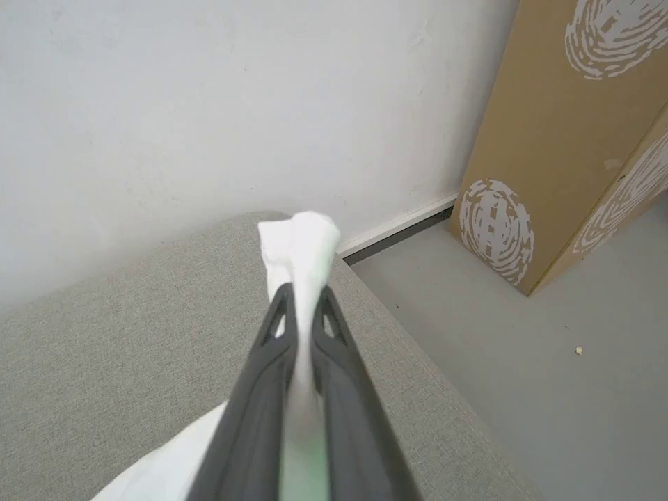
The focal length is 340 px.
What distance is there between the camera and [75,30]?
0.304 meters

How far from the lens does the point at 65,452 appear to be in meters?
0.248

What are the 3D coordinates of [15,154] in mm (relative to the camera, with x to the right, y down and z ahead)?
(-349, -106, 338)

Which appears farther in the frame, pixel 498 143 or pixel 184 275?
pixel 498 143

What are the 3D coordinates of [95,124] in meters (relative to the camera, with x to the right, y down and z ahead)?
(-0.274, -0.145, 0.366)

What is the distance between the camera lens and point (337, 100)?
52.7 centimetres

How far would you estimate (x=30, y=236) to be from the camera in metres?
0.402

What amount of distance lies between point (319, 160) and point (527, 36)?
1.198 ft

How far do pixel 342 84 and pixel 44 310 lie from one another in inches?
19.37

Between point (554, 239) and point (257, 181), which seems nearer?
point (257, 181)

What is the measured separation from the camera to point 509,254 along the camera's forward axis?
72.9 cm

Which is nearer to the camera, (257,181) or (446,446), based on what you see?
(446,446)

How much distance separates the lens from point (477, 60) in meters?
0.631

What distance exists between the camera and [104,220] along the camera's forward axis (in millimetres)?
444

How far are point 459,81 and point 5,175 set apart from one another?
0.707 meters

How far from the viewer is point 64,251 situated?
17.32 inches

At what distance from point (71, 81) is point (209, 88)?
0.148 metres
